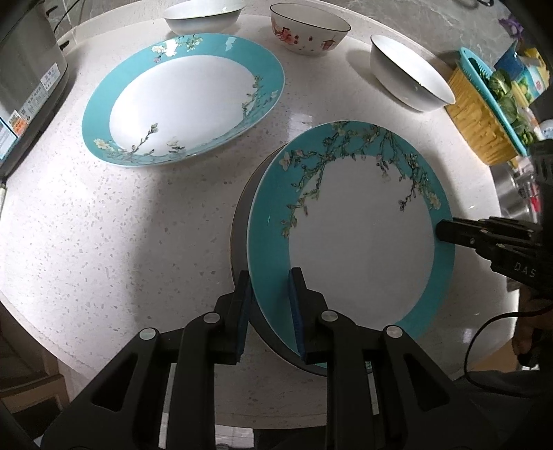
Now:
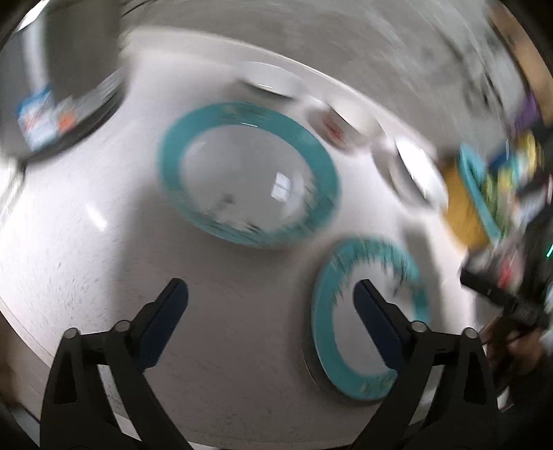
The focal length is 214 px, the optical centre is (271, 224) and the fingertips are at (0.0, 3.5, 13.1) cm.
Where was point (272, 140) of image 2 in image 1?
[201, 61]
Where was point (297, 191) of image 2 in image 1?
[232, 99]
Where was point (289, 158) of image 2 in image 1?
[221, 71]
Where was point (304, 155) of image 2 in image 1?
[241, 62]
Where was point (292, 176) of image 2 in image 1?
[225, 86]
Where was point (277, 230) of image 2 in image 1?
[201, 143]
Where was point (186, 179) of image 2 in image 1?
[111, 130]
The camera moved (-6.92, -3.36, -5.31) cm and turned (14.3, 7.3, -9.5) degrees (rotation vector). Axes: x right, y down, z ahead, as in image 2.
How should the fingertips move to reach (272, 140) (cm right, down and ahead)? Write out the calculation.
In image 1: (201, 61)
Lens distortion: too large to triangulate
Depth ≈ 28.6 cm
Right of the camera ≈ 0.2 cm
Down from the camera ≈ -11.9 cm
Offset = (right, down, depth) − fingertips = (0.2, -11.9, 28.6) − (0.0, 3.5, 13.1) = (0.2, -15.4, 15.5) cm
Between the fingers? no
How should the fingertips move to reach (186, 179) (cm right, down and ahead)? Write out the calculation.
In image 1: (111, 130)
Lens distortion: too large to triangulate
Depth ≈ 21.7 cm
Right of the camera ≈ -9.2 cm
Down from the camera ≈ -4.9 cm
Offset = (right, down, depth) − fingertips = (-9.2, -4.9, 21.7) − (0.0, 3.5, 13.1) = (-9.2, -8.4, 8.6) cm
Between the fingers? no
